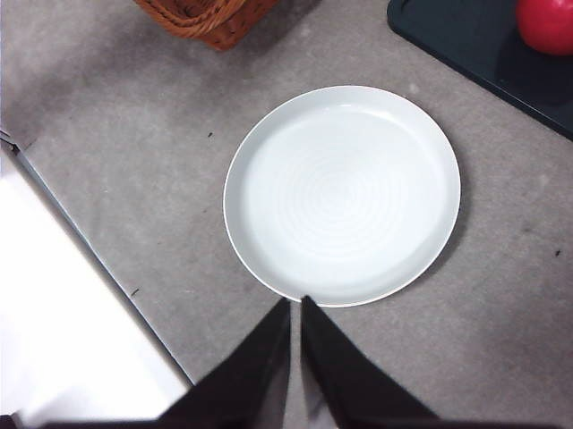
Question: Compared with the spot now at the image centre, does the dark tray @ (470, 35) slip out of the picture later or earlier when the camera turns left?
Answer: earlier

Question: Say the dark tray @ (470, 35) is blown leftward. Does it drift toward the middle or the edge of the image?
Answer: the middle

